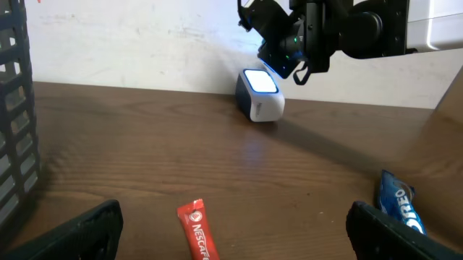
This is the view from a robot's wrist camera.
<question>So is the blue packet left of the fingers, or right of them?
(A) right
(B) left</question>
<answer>A</answer>
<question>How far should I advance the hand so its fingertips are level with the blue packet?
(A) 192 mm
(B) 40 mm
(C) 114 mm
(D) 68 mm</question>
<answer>A</answer>
